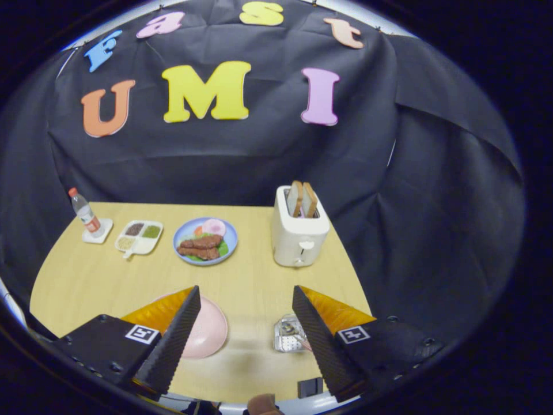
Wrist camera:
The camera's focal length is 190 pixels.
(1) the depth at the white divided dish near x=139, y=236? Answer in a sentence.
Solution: From the lens, the white divided dish near x=139, y=236 is about 18.8 in away.
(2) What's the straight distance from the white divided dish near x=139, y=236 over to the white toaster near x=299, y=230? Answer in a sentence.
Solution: From the white divided dish near x=139, y=236 to the white toaster near x=299, y=230 it is 19.7 in.
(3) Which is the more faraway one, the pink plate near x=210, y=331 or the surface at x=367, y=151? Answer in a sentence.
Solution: Of the pink plate near x=210, y=331 and the surface at x=367, y=151, the camera is farther from the surface at x=367, y=151.
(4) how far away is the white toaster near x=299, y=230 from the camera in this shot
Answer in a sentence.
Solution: From the viewpoint of this photo, the white toaster near x=299, y=230 is 16.7 in away.
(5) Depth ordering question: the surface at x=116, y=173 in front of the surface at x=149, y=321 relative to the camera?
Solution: no
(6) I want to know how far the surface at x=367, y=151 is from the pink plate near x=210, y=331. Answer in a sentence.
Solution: Between the surface at x=367, y=151 and the pink plate near x=210, y=331, the distance is 37.1 in.
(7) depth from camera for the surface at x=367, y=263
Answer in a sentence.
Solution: In this image, the depth of the surface at x=367, y=263 is roughly 39.1 in.
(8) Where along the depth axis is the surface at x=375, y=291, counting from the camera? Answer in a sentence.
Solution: The estimated depth of the surface at x=375, y=291 from the camera is 36.2 in.
